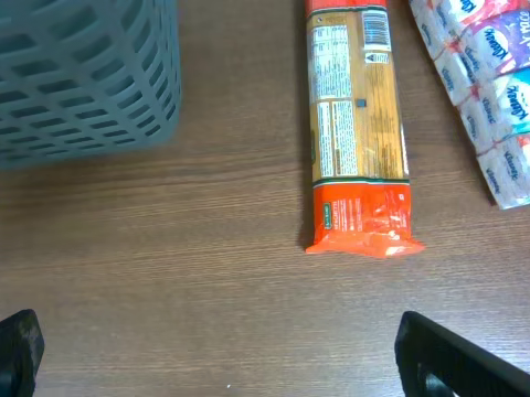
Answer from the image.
how do i move the hand so it points straight at the barcode, left/right and up/down
Answer in a sentence.

The sideways and vertical offset from the gripper's axis to the barcode is 6.1 inches to the right and 3.2 inches up.

Find the depth of the orange snack pack. Answer in a sentence.

From the look of it, the orange snack pack is 12.6 inches from the camera.

how far sideways is the orange snack pack from the tool tip
Answer in a sentence.

Laterally, the orange snack pack lies away from the gripper tips by 4.9 inches to the right.

What's the forward offset of the barcode from the fingertips along the tool axis? Answer in a sentence.

In the pointing direction, the distance still to close between the jaws and the barcode is 13.0 inches.

